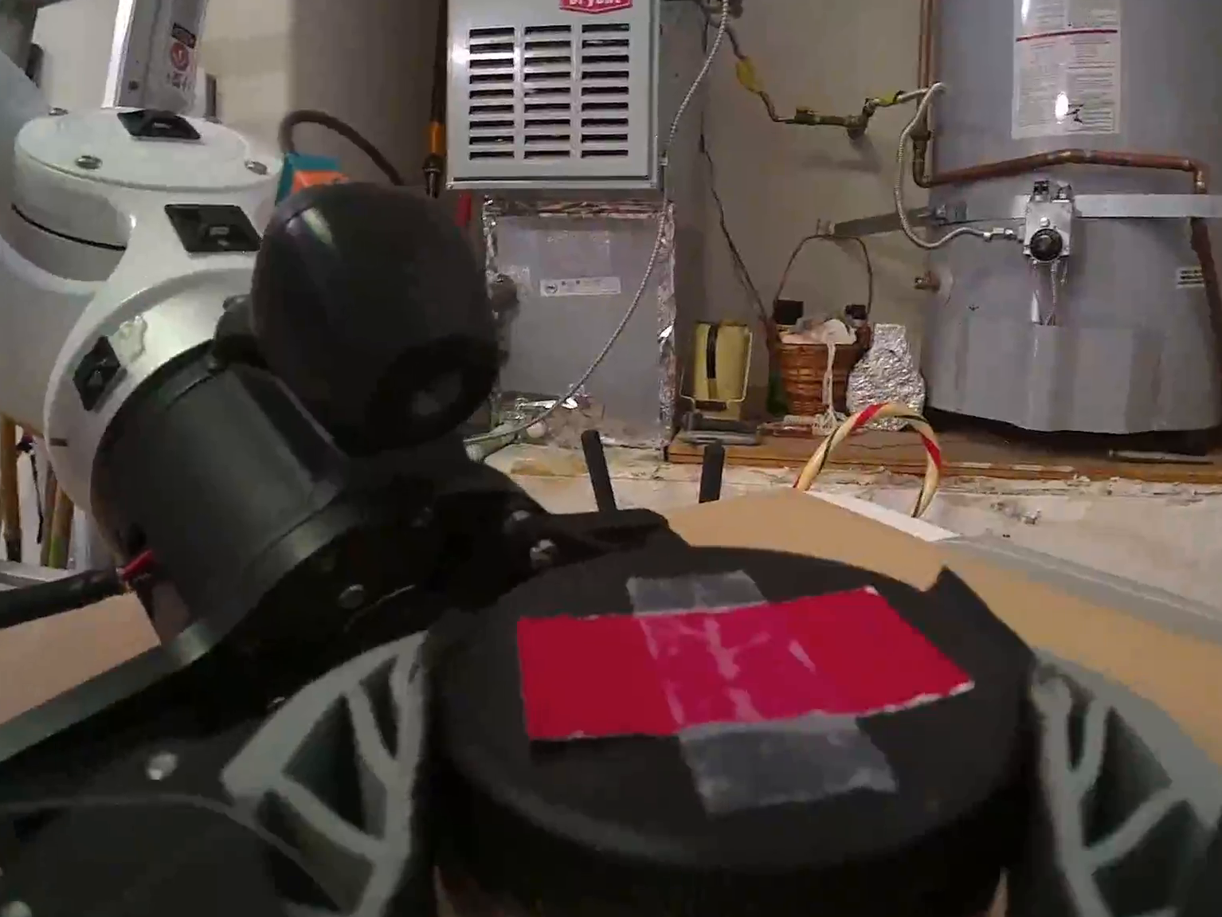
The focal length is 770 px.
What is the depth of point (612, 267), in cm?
142.4
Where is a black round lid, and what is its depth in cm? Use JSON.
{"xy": [595, 835], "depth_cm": 7.2}
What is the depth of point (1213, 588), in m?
1.283
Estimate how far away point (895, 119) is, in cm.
176.8
